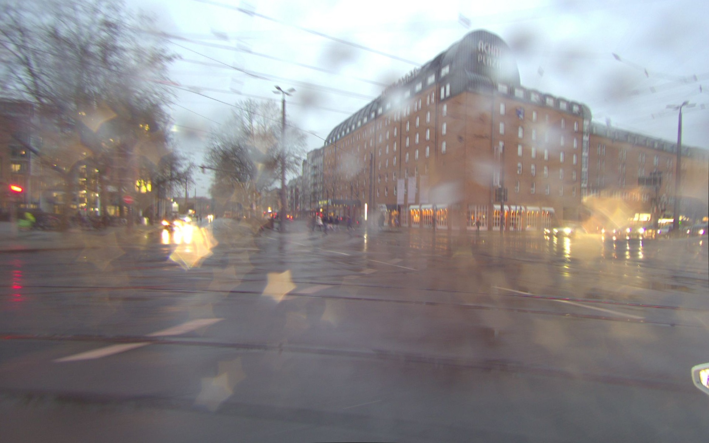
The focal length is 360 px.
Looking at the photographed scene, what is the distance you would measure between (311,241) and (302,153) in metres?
36.4

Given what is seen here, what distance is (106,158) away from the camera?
29156mm

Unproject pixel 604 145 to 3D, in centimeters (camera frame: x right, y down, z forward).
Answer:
(4778, -1457, 7025)

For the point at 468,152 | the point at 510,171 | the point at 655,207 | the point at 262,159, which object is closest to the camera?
the point at 655,207

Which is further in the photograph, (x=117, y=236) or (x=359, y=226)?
(x=359, y=226)

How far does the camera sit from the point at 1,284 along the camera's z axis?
7.84 metres

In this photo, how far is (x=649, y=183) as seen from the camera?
38608 mm

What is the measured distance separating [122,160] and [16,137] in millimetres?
6834

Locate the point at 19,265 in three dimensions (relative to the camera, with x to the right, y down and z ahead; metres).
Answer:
(-9.53, 1.12, 10.26)

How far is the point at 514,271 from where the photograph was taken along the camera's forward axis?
10781 mm

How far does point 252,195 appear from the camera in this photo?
70626mm

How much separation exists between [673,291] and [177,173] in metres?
70.3

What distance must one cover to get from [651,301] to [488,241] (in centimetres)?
4507

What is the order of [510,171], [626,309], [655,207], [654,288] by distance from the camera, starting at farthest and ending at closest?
[510,171]
[655,207]
[654,288]
[626,309]

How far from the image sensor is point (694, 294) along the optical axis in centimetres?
787

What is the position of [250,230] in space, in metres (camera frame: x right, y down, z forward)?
(-11.44, 0.67, 38.98)

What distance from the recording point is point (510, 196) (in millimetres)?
57035

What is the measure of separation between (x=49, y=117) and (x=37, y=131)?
4.33 metres

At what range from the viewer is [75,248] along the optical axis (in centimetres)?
1528

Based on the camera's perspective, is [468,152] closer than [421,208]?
Yes

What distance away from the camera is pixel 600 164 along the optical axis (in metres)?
69.9

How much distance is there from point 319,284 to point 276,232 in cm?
2655

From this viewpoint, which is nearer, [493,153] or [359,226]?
[359,226]
